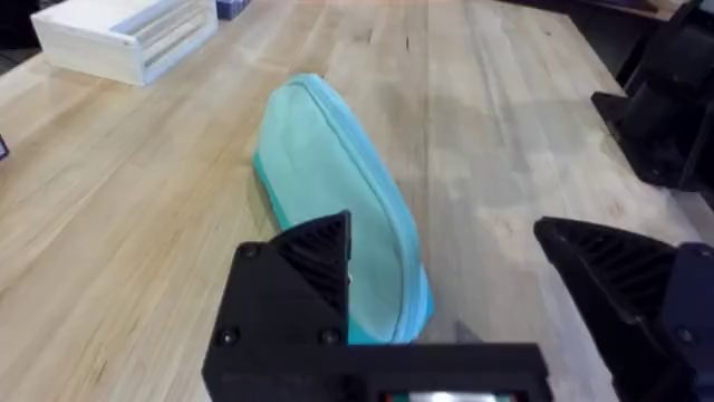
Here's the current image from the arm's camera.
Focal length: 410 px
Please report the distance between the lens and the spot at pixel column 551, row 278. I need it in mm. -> 339 mm
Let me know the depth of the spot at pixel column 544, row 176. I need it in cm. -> 45.9 cm
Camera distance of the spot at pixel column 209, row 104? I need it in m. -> 0.466 m
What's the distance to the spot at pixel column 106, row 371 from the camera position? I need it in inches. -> 9.0 in
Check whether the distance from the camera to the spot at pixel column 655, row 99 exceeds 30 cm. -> yes
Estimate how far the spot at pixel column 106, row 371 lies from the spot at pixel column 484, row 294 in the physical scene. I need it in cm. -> 25.7 cm
